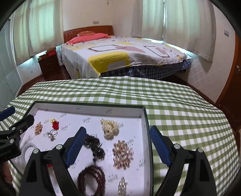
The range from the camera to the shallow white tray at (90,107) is 20.2 centimeters.
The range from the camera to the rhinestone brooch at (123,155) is 13.8 centimeters.
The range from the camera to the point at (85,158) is 14.0 centimeters.
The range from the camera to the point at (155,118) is 20.5 centimeters.
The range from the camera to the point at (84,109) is 20.8 centimeters.
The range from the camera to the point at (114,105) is 19.4 centimeters.
